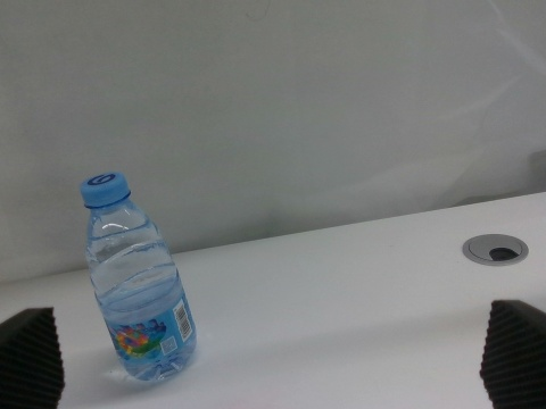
If a sheet slid horizontally across the camera's lens and covered the bottle at 134,273 before the round grey grommet, which side did it come in from, right or left?
=> left
Which side border of the image, left or right, has more space between it and the round grey grommet?
=> left
Which side edge, right or left, could the bottle at 134,273 reach with the shorter sideways trip?
=> left
